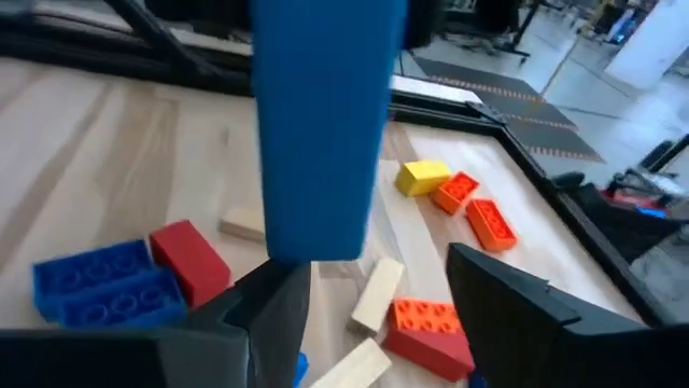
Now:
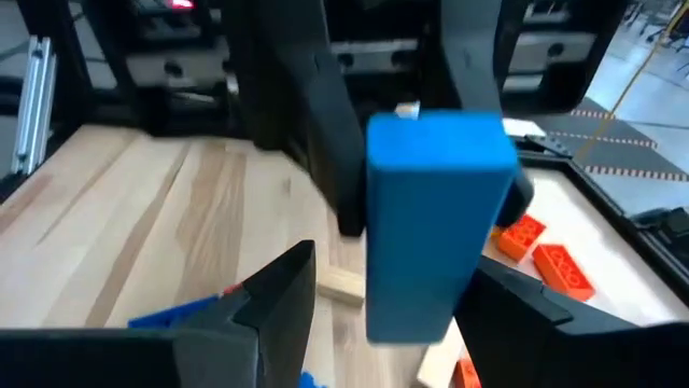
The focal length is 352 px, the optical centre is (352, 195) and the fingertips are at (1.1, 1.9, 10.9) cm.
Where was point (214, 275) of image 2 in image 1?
[140, 221]
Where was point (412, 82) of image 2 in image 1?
out of view
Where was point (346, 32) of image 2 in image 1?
out of view
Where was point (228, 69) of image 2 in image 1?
out of view
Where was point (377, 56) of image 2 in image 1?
out of view
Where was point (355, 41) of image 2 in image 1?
out of view
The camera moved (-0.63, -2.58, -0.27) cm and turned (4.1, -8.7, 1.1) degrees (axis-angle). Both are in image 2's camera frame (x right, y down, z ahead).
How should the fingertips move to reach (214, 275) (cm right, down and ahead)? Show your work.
Same point in image 1: (140, 221)
Lens distortion: small
Without the rotation = (140, 221) rotated by (-4.1, 8.7, -1.1) degrees = (207, 247)
Shift in y = 247 - 275 = -28 px
Pixels from centre = 247 - 195 = 52 px
Depth = (focal length * move down - pixels from centre * move ahead) / shift = (352 * (-2.58) - 52 * (-0.27)) / (-28) = (-908.16 - (-14.04)) / (-28) = -894.12 / (-28) = 31.9 cm
Right of the camera = (x - centre x) * depth / focal length = (214 - 352) * 31.9 / 352 = -12.5 cm
Down from the camera = (y - centre y) * depth / focal length = (275 - 195) * 31.9 / 352 = 7.2 cm
Offset = (right, down, depth) - fingertips = (-12.5, 7.2, 31.9) - (1.1, 1.9, 10.9) = (-13.6, 5.3, 21.0) cm
If I closed now, would that point be between the fingertips? no
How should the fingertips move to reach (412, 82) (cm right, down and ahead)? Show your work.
Same point in image 1: out of view, so can't triangulate
Depth by eye: about 13.9 cm
Right of the camera = (x - centre x) * depth / focal length = (412 - 352) * 13.9 / 352 = 2.4 cm
Down from the camera = (y - centre y) * depth / focal length = (82 - 195) * 13.9 / 352 = -4.5 cm
Offset = (right, down, depth) - fingertips = (2.4, -4.5, 13.9) - (1.1, 1.9, 10.9) = (1.3, -6.4, 3.0) cm
If I closed now, would that point be between the fingertips? no
